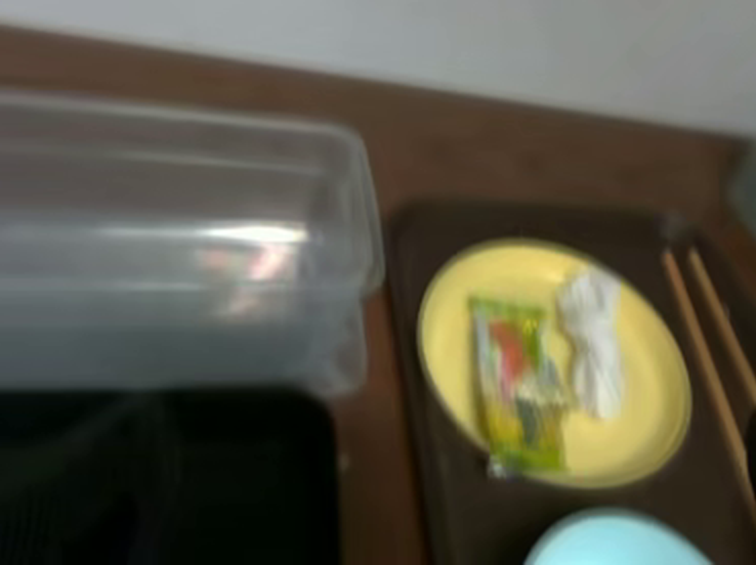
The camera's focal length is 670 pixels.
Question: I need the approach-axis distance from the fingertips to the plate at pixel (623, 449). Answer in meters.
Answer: About 0.23 m.

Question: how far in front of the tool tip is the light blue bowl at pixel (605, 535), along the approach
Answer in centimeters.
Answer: About 16 cm.

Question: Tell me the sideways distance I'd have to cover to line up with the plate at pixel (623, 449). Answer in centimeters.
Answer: 10 cm to the right.

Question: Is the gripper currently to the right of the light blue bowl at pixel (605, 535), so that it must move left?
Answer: No.

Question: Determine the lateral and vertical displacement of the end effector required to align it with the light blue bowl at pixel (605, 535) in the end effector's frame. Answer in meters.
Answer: 0.07 m to the right / 0.24 m down.

